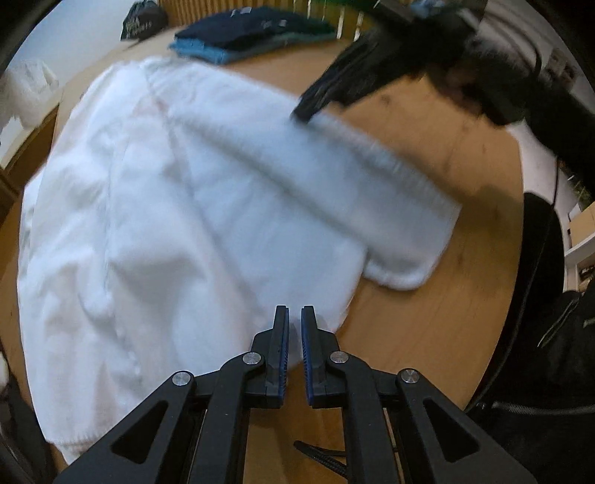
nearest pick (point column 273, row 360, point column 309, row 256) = Point column 273, row 360.
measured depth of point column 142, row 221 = 139 mm.
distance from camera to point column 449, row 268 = 156 mm.
